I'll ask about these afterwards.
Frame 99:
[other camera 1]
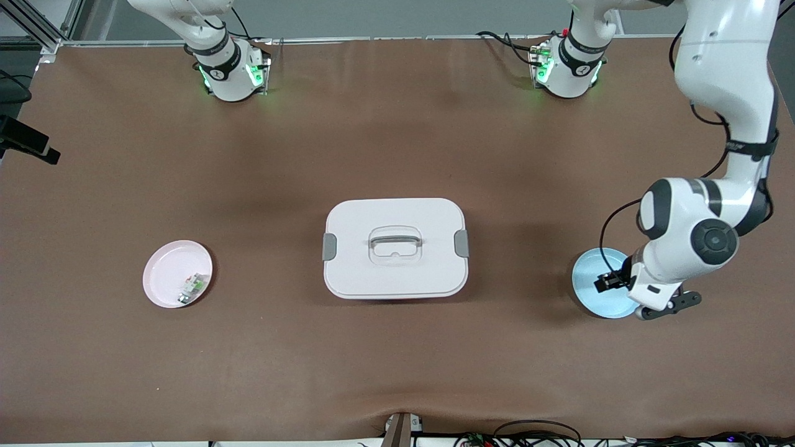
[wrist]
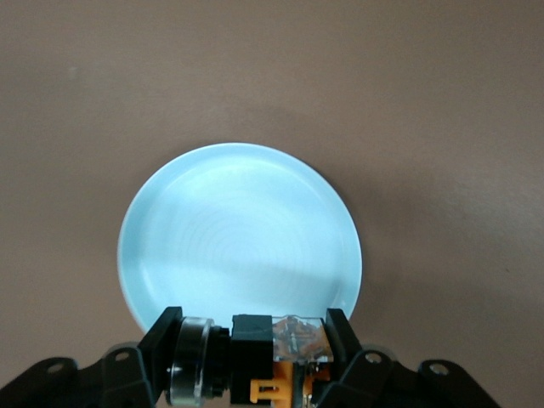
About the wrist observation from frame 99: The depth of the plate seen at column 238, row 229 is 250 mm.
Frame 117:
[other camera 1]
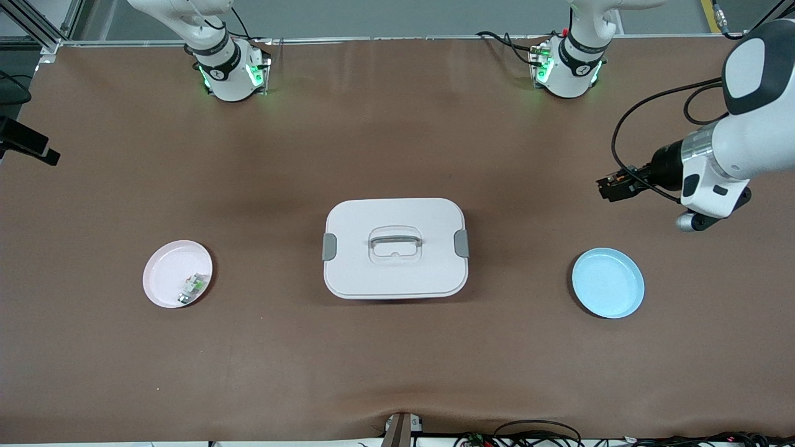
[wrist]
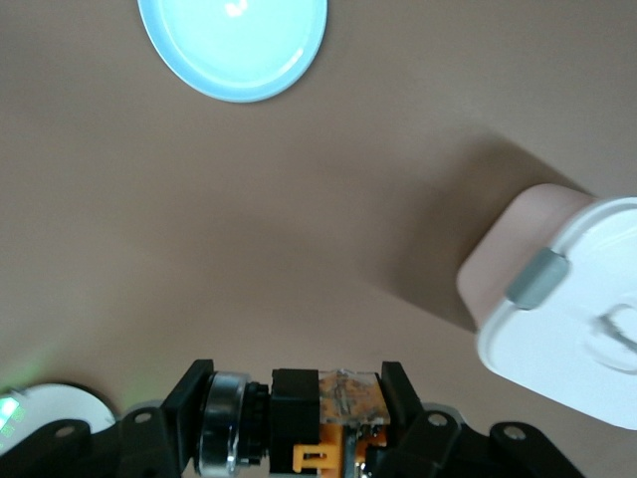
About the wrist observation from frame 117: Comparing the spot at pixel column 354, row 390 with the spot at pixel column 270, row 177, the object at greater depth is the spot at pixel column 270, row 177.
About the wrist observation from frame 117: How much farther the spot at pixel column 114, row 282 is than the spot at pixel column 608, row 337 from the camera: 96 mm.
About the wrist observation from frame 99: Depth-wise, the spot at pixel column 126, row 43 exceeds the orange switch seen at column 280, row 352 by 117 mm.
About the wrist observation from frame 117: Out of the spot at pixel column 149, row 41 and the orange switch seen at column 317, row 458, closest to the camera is the orange switch seen at column 317, row 458.
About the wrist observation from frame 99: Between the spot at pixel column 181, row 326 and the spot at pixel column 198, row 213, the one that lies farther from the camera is the spot at pixel column 198, row 213.
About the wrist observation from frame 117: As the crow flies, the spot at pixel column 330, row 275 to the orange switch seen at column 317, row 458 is 422 mm.
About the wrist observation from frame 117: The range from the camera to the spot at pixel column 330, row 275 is 545 mm.
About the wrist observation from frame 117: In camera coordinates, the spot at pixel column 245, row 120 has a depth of 447 mm.
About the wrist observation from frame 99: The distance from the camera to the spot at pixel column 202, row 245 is 255 mm.
